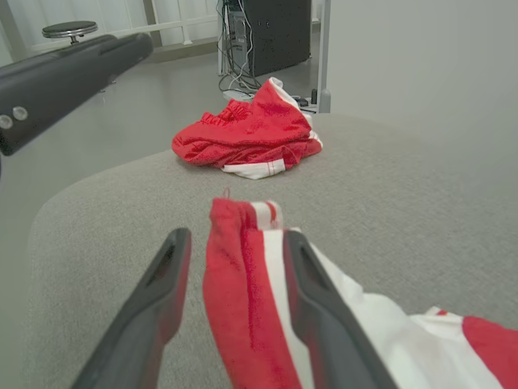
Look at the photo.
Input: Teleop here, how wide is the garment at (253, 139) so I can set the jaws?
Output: 13.2 centimetres
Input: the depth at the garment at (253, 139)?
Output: 37.5 centimetres
